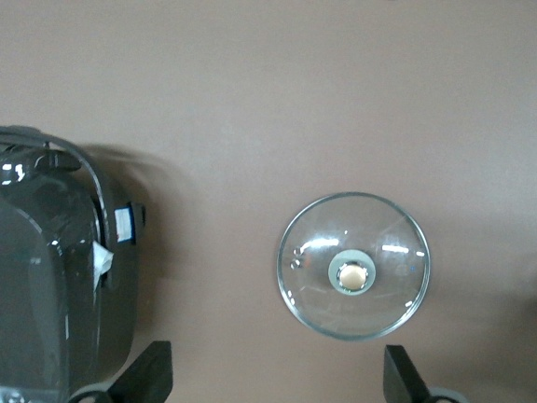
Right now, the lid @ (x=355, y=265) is 36.6 cm from the gripper tips.
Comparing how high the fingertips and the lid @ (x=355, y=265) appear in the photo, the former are lower.
